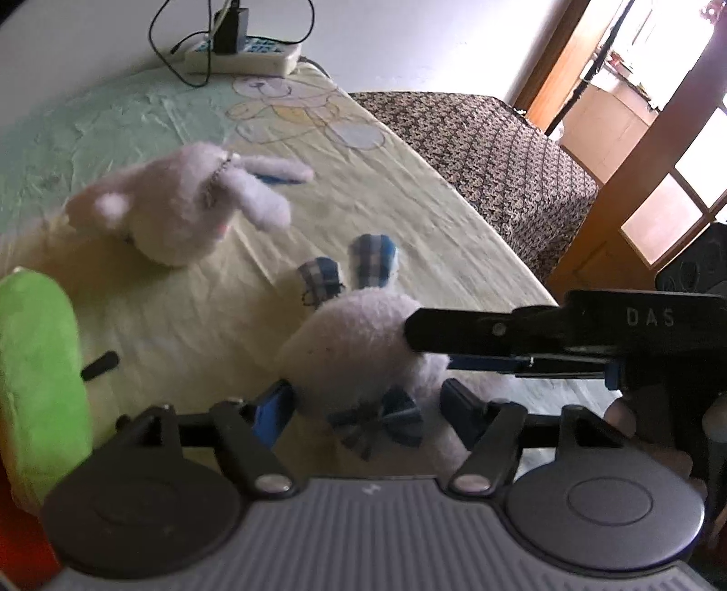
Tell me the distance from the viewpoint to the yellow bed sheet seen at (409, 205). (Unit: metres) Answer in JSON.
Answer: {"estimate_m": 0.284}
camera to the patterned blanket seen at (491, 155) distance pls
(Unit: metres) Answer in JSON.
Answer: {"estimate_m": 0.645}
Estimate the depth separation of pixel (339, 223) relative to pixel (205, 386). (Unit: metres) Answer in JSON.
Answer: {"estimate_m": 0.085}
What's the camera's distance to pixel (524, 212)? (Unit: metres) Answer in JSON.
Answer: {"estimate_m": 0.560}
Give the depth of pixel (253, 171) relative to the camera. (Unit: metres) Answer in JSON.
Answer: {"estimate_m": 0.182}
